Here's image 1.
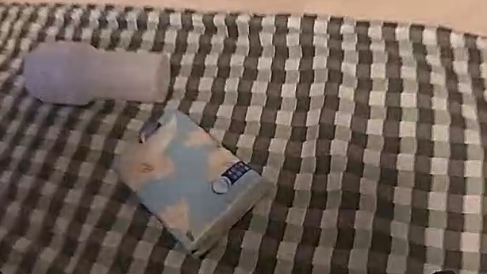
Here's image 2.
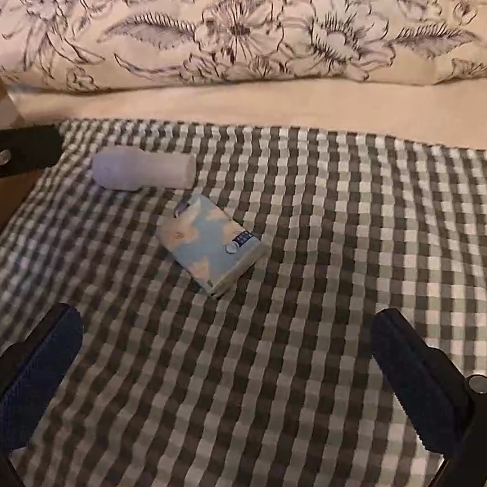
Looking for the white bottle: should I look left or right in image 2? left
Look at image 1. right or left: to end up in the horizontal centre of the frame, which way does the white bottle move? right
